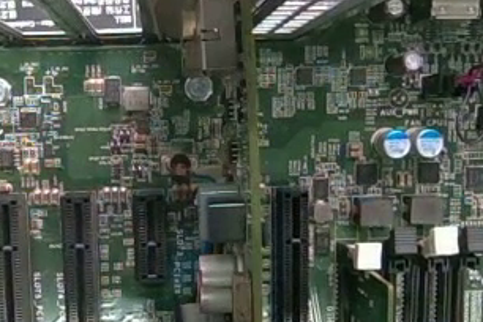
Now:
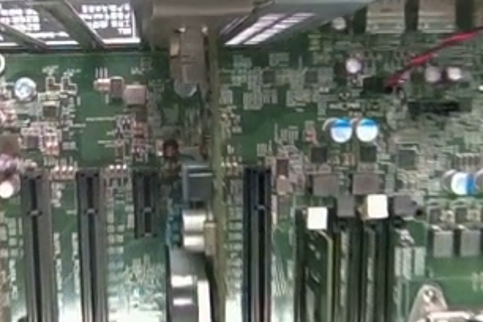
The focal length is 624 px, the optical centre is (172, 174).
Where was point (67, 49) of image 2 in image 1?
[50, 41]
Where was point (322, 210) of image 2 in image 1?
[376, 246]
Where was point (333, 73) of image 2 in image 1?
[385, 71]
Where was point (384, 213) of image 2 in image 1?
[454, 249]
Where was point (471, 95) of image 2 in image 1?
out of view
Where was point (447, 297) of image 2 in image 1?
out of view
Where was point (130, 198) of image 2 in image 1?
[129, 228]
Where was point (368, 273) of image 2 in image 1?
out of view
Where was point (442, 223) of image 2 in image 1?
out of view
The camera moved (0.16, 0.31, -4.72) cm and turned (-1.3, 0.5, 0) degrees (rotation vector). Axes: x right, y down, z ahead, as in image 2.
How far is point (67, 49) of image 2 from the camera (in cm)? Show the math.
In image 1: (50, 41)
Lens distortion: small
Corrected for the turn = (50, 41) rotated by (1.3, -0.5, 0) degrees = (44, 26)
Shift in x = 44 - 67 = -23 px
Pixels from centre = 44 - 172 = -128 px
Depth = (focal length * move right - pixels from centre * move ahead) / shift = (624 * 0.16 - (-128) * (-4.72)) / (-23) = (99.84 - 604.16) / (-23) = -504.32 / (-23) = 21.9 cm
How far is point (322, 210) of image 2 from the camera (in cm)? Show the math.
In image 1: (376, 246)
Lens distortion: small
Corrected for the turn = (376, 246) rotated by (1.3, -0.5, 0) degrees = (370, 232)
Shift in x = 370 - 322 = 48 px
Pixels from centre = 370 - 172 = 198 px
Depth = (focal length * move right - pixels from centre * move ahead) / shift = (624 * 0.16 - 198 * (-4.72)) / 48 = (99.84 - (-934.56)) / 48 = 1034.4 / 48 = 21.6 cm
